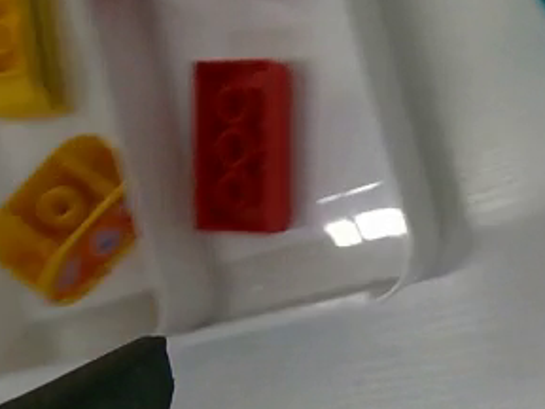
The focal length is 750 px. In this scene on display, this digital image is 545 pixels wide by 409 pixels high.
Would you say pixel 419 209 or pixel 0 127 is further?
pixel 0 127

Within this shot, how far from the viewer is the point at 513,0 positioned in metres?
0.264

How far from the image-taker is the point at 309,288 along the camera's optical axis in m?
0.304

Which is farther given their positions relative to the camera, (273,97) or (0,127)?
(0,127)

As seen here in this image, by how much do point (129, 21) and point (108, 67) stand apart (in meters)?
0.023

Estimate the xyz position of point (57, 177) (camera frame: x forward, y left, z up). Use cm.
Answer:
(31.5, 8.3, 1.0)

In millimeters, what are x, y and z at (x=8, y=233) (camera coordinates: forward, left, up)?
(317, 103, -12)

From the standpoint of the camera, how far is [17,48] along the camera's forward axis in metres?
0.336

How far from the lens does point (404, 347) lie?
28.8cm

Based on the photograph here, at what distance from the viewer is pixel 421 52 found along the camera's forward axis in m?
0.280

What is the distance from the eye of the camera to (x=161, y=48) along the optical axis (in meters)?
0.317

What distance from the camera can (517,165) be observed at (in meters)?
0.265

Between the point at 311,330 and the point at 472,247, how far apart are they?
0.252 feet

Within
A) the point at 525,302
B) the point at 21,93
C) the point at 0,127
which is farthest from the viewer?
the point at 0,127

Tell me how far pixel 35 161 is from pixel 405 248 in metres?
0.177

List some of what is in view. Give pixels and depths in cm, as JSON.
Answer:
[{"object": "tray", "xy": [373, 61], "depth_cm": 28.5}]

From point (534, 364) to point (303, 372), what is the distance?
9.6 cm

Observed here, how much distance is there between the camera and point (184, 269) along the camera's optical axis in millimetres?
297
